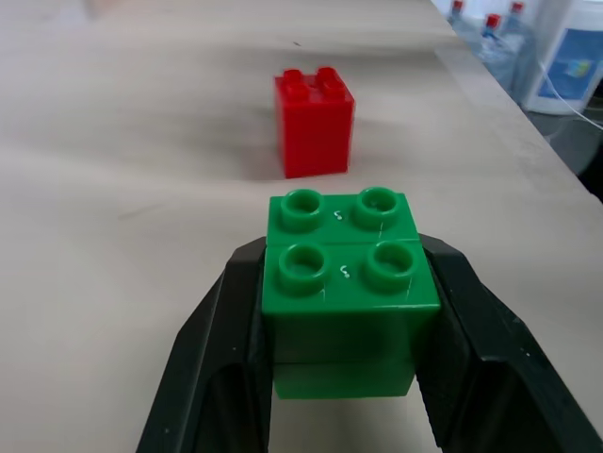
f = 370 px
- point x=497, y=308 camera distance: 6.4 cm
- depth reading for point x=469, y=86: 26.3 cm
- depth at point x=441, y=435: 6.6 cm
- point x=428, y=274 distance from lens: 7.1 cm
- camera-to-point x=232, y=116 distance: 22.0 cm
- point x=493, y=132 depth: 21.5 cm
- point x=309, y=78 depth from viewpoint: 17.2 cm
